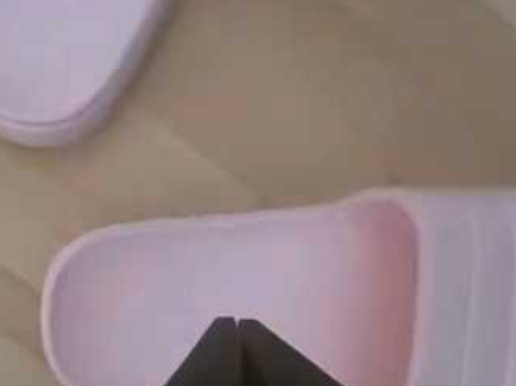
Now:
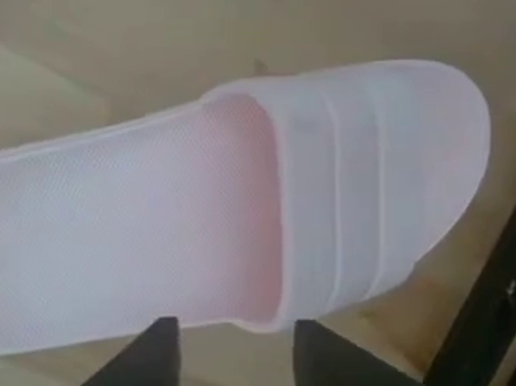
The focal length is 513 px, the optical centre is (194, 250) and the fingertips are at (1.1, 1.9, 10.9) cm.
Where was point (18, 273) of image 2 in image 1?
[154, 330]
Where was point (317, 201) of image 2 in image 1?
[452, 308]
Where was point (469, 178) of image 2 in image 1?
out of view
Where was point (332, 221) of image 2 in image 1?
[463, 330]
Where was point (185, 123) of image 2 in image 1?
[327, 220]
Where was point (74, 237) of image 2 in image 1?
[211, 306]
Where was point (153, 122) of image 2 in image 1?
[296, 214]
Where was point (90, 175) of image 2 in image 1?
[234, 252]
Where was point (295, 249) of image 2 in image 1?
[425, 351]
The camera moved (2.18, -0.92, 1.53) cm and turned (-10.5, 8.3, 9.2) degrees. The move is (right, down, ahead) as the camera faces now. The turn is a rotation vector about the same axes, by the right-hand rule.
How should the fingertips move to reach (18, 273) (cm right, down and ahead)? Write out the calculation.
In image 1: (154, 330)
Lens distortion: small
With the camera's turn undone = (154, 330) rotated by (10.5, -8.3, -9.2) degrees = (85, 248)
Parallax in x = 85 - 18 = 67 px
Pixels from centre = 85 - 194 = -109 px
Depth = (focal length · move right - pixels from centre · move ahead) / parallax = (513 · 2.18 - (-109) · 1.53) / 67 = (1118.34 - (-166.77)) / 67 = 1285.11 / 67 = 19.2 cm
Right of the camera = (x - centre x) · depth / focal length = (18 - 194) · 19.2 / 513 = -6.6 cm
Down from the camera = (y - centre y) · depth / focal length = (273 - 250) · 19.2 / 513 = 0.9 cm
Offset = (right, down, depth) - fingertips = (-6.6, 0.9, 19.2) - (1.1, 1.9, 10.9) = (-7.7, -1.0, 8.3) cm
Between the fingers? no
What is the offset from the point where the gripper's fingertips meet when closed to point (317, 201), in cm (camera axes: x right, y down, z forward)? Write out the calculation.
In image 1: (452, 308)
Lens distortion: small
With the camera's turn undone = (452, 308) rotated by (10.5, -8.3, -9.2) degrees = (364, 179)
Parallax in x = 364 - 317 = 47 px
Pixels from centre = 364 - 194 = 170 px
Depth = (focal length · move right - pixels from centre · move ahead) / parallax = (513 · 2.18 - 170 · 1.53) / 47 = (1118.34 - 260.1) / 47 = 858.24 / 47 = 18.3 cm
Right of the camera = (x - centre x) · depth / focal length = (317 - 194) · 18.3 / 513 = 4.4 cm
Down from the camera = (y - centre y) · depth / focal length = (201 - 250) · 18.3 / 513 = -1.7 cm
Offset = (right, down, depth) - fingertips = (4.4, -1.7, 18.3) - (1.1, 1.9, 10.9) = (3.3, -3.6, 7.4) cm
Between the fingers? no
